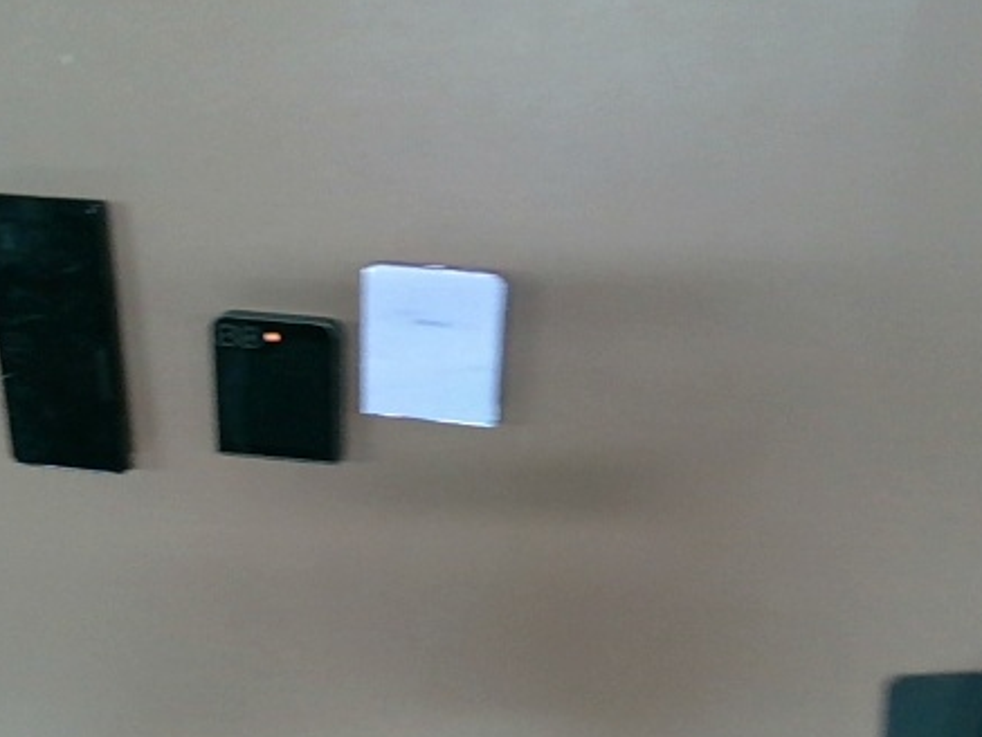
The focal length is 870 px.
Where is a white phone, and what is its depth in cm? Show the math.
Pixel: (434, 342)
Opposite edges: (426, 420), (435, 265)
Span in pixels = √((435 - 426)² + (420 - 265)²) = 155 px
Physical span ≈ 8.5 cm
Distance = focal length × physical span / span in pixels = 870 × 8.5 / 155 = 47.7 cm
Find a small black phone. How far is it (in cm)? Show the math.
Pixel: (277, 383)
Opposite edges: (278, 313), (278, 457)
Span in pixels = 457 - 313 = 144 px
Physical span ≈ 8.4 cm
Distance = focal length × physical span / span in pixels = 870 × 8.4 / 144 = 50.8 cm
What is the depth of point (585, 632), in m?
0.552
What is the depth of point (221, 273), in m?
0.480
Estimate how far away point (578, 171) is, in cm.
44.2
